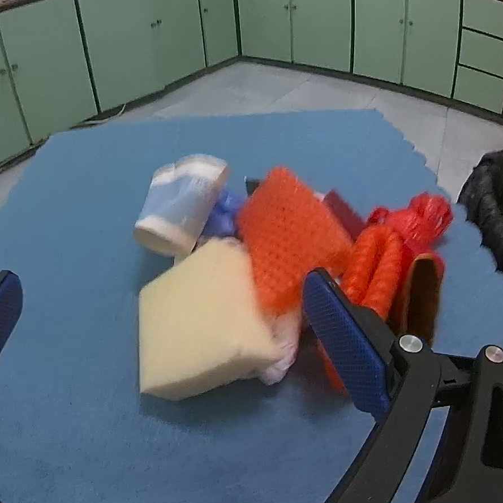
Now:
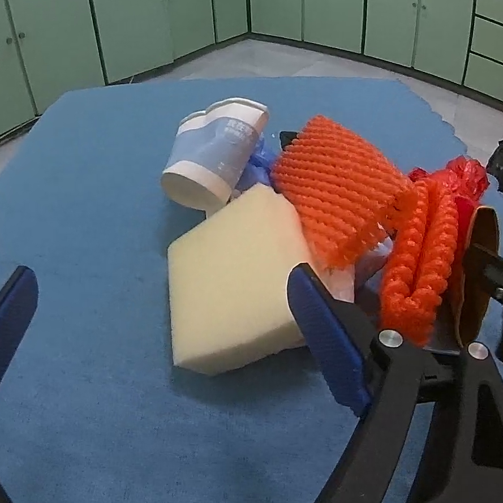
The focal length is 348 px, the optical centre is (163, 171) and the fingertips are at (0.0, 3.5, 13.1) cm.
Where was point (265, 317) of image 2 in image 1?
[218, 352]
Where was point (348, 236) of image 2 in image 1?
[286, 288]
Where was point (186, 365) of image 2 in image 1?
[151, 391]
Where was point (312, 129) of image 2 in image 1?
[271, 181]
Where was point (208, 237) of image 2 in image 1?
[173, 283]
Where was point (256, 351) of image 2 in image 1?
[211, 381]
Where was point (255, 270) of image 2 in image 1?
[211, 312]
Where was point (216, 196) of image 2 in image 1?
[181, 246]
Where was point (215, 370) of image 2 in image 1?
[177, 396]
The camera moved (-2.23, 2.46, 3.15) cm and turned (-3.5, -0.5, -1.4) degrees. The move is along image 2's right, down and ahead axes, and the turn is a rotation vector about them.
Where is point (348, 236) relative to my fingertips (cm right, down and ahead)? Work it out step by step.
Match in image 1: (286, 288)
Lens distortion: too large to triangulate
Estimated depth: about 15.5 cm
Right of the camera: about 9.3 cm
Down from the camera: about 3.3 cm
From the fingertips = (right, down, depth) - fingertips = (9.3, 3.3, 15.5) - (0.0, 3.5, 13.1) = (9.3, -0.2, 2.4) cm
Would closing now pinch that exact spot? no
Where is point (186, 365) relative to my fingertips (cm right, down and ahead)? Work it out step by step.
Match in image 1: (151, 391)
Lens distortion: too large to triangulate
Estimated depth: about 16.0 cm
Right of the camera: about 1.2 cm
Down from the camera: about 10.0 cm
From the fingertips = (right, down, depth) - fingertips = (1.2, 10.0, 16.0) - (0.0, 3.5, 13.1) = (1.2, 6.5, 2.9) cm
Would closing now pinch that exact spot? no
